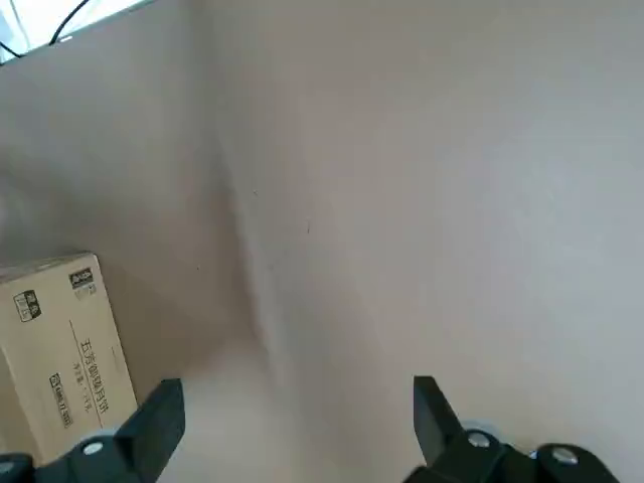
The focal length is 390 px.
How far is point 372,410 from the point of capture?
2.055 feet

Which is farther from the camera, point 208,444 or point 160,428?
point 208,444

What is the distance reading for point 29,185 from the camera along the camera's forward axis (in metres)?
0.628

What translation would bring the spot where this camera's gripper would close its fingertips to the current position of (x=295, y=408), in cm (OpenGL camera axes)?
(-3.8, -21.9, -48.9)

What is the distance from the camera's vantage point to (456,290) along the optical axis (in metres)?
0.581

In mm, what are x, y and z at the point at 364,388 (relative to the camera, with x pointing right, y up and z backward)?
(66, -233, -622)

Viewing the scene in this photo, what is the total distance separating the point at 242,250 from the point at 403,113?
12.41 inches

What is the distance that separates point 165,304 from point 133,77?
0.355 meters

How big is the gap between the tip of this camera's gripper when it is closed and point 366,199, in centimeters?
44.4

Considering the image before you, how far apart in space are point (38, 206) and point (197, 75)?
0.344 metres

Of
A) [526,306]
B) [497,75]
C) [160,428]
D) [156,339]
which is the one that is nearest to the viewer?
[160,428]

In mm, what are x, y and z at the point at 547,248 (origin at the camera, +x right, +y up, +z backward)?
(322, -7, -555)

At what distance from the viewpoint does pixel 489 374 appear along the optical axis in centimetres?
59.5

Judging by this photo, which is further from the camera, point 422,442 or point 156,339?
point 156,339

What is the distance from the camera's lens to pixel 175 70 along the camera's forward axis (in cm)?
57.2

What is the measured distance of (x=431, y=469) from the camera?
0.273 feet

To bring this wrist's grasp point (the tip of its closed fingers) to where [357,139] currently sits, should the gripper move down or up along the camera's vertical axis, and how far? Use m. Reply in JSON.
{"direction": "up", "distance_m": 0.205}

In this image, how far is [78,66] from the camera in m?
0.585

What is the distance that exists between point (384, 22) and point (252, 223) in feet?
1.140

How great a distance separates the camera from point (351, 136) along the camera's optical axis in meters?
0.563

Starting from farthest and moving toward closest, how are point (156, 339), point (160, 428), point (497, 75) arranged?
1. point (156, 339)
2. point (497, 75)
3. point (160, 428)

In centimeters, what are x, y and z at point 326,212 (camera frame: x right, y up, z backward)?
(0.5, 4.6, -58.6)

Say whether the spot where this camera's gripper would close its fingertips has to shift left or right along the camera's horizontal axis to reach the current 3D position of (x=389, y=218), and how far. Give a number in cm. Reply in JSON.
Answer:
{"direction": "right", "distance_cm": 10.7}

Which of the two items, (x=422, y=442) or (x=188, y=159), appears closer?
(x=422, y=442)

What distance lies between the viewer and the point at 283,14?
1.811 feet

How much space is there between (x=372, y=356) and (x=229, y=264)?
0.269 meters
